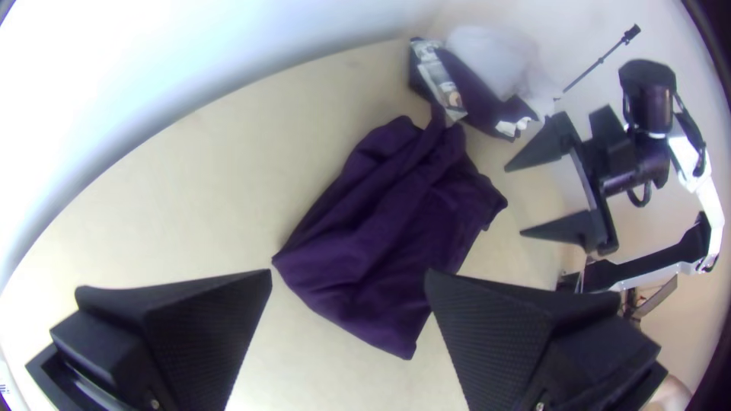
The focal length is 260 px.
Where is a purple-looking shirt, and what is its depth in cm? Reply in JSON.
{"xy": [388, 229], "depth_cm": 26.3}
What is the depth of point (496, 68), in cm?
34.4
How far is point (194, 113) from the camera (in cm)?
31.1
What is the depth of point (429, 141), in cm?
29.6
